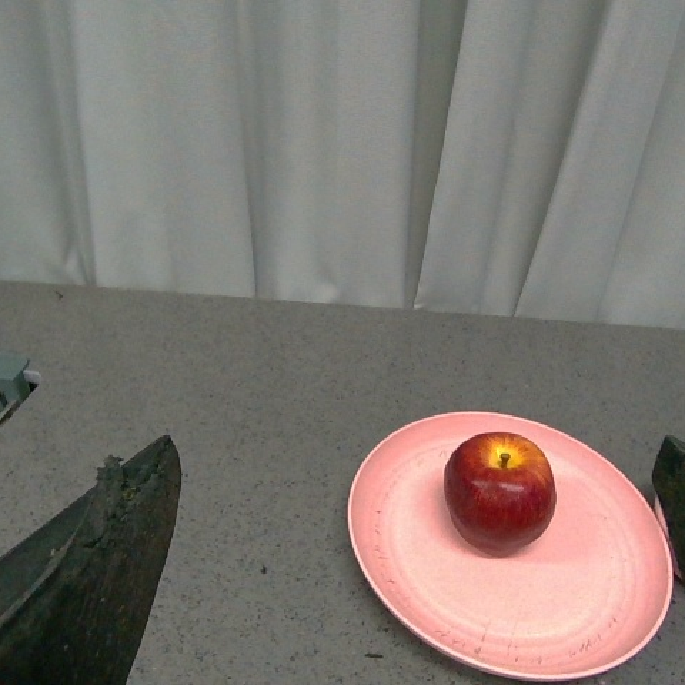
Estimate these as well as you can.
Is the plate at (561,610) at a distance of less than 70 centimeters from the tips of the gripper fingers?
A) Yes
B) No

A

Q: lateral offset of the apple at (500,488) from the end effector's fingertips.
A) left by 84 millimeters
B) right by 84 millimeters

B

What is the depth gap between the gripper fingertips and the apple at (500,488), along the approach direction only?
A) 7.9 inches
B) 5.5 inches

A

